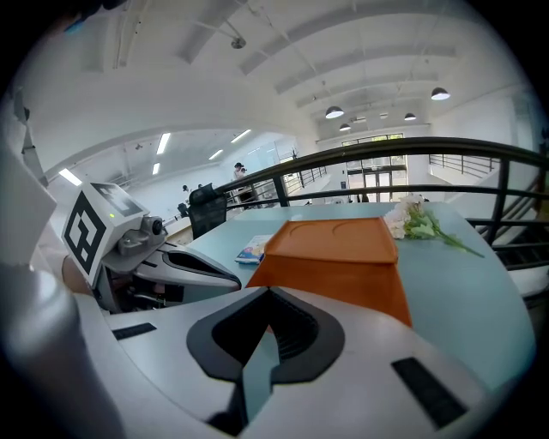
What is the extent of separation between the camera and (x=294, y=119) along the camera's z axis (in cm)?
369.4

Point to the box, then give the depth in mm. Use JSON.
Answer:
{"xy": [339, 257], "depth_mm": 199}

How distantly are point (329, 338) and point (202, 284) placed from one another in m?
0.111

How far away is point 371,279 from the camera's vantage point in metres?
0.189

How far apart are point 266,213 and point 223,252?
356mm

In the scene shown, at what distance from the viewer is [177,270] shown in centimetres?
10.2

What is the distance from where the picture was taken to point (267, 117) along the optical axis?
2.998 meters

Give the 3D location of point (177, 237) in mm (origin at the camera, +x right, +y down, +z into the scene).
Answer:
(-991, 149, 1180)

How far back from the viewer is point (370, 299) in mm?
162

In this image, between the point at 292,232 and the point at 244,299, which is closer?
the point at 244,299

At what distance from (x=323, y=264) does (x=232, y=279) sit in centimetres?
16.9

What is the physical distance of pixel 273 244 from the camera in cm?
29.0

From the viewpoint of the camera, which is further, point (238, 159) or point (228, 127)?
point (238, 159)

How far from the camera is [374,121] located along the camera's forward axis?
3250mm

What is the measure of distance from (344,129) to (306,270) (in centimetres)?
589.7

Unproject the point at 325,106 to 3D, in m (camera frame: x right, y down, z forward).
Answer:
(1.795, -3.930, 3.308)

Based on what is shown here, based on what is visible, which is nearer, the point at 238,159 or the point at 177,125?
the point at 177,125

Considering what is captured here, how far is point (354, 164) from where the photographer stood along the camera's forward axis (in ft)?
15.524
